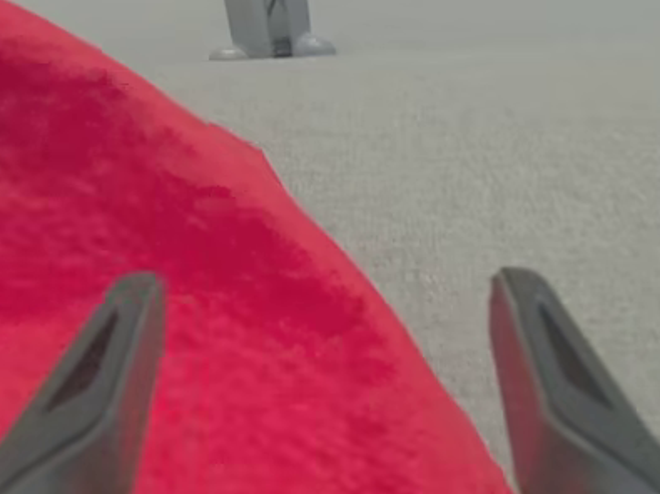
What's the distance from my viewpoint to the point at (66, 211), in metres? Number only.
0.208
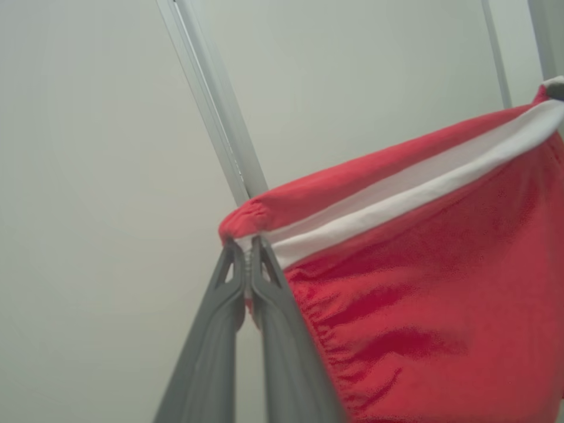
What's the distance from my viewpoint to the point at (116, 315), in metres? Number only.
0.379
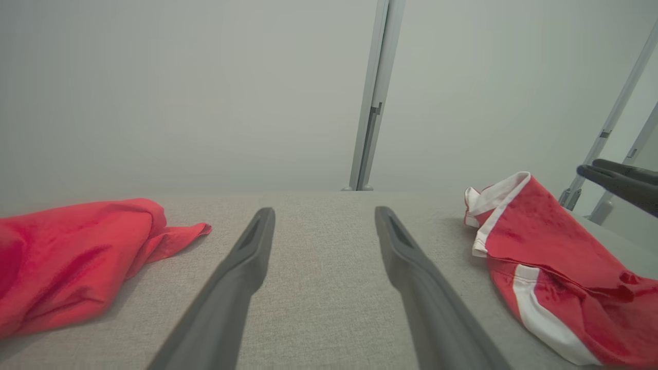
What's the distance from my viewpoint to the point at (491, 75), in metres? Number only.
0.765
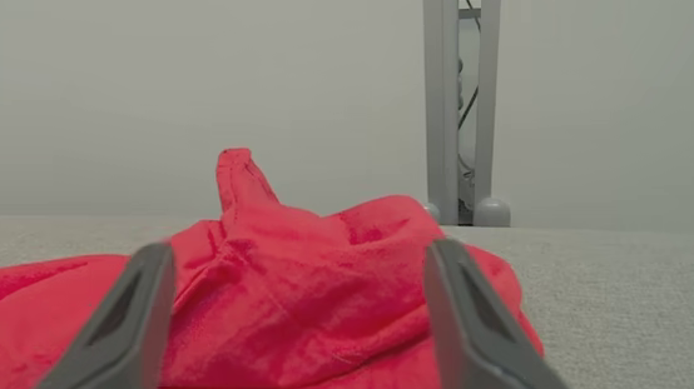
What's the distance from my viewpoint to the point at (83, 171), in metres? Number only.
0.754
